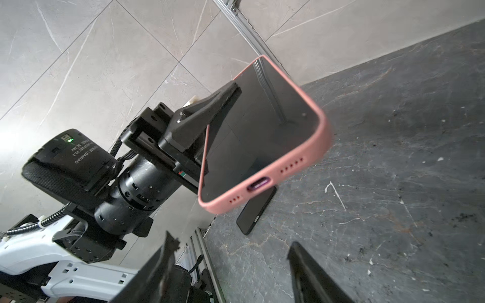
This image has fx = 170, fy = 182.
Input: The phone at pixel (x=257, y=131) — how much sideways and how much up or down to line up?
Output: 1.6 cm right and 5.4 cm up should do it.
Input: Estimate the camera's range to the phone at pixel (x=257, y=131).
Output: 9.6 cm or so.
